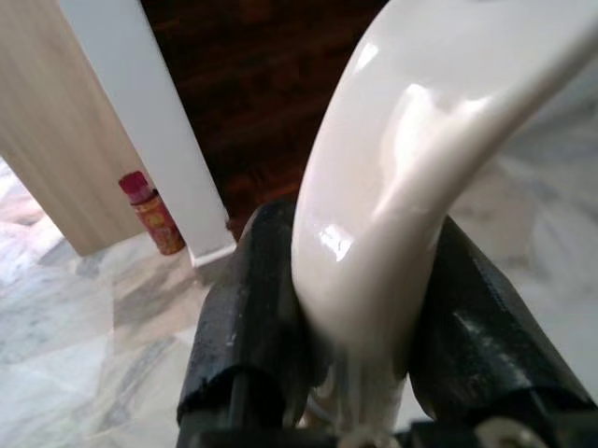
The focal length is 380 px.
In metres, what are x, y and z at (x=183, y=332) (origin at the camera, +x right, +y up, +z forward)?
(-0.321, -0.320, 1.056)

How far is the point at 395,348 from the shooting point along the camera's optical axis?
65 mm

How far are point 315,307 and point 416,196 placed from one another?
35mm

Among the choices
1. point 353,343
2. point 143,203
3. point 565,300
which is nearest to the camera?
point 353,343

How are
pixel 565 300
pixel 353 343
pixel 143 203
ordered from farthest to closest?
pixel 143 203
pixel 565 300
pixel 353 343

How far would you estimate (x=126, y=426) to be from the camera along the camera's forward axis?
0.882 metres

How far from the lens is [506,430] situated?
71 millimetres

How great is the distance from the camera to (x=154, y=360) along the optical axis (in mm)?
1006

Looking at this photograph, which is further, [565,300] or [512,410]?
[565,300]

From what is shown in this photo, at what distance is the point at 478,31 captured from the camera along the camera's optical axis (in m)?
0.075

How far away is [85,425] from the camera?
906 mm

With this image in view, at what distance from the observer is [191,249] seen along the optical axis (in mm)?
1124

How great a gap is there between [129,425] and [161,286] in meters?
0.445

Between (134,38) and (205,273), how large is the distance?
2.162 feet

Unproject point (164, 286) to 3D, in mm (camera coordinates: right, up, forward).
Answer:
(-436, -221, 1234)

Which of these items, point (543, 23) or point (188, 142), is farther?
point (188, 142)

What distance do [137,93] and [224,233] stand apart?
44.5cm

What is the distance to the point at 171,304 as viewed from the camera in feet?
3.800

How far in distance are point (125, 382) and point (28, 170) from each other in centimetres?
79.4

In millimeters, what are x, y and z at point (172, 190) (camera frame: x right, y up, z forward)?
(-334, 73, 1002)

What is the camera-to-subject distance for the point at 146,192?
1.231 meters

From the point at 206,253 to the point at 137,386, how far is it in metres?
0.396

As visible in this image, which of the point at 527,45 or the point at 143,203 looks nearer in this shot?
the point at 527,45
